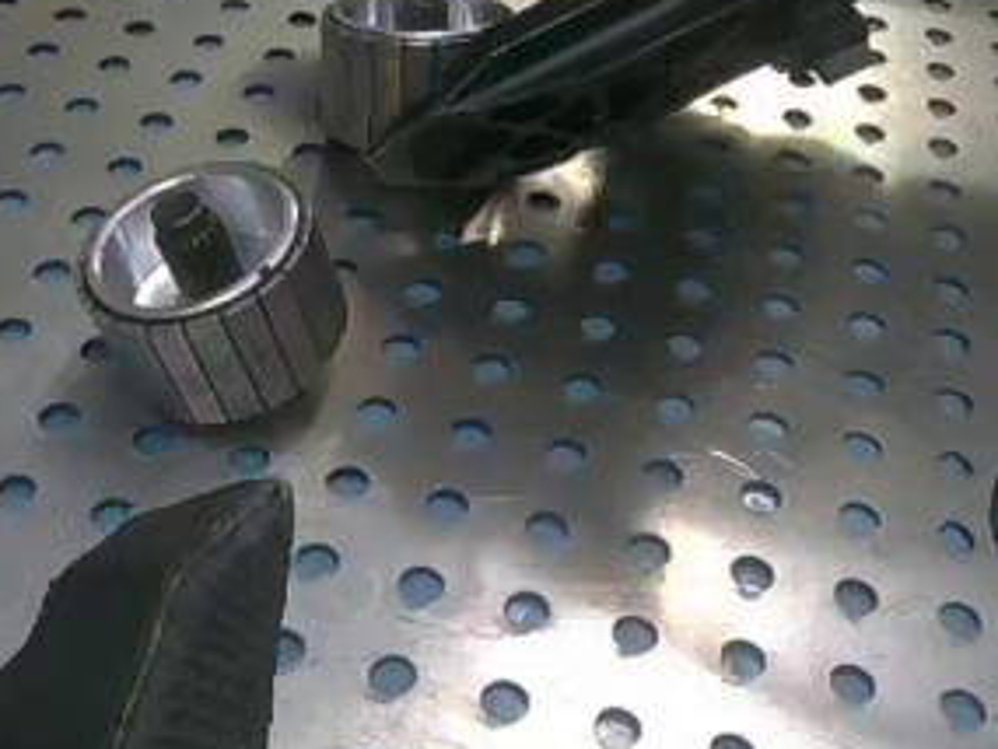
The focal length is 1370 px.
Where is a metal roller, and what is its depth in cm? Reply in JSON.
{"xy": [211, 288], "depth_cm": 19.5}
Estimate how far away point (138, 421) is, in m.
0.20
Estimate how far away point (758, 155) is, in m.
0.27
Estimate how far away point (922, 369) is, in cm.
22.4
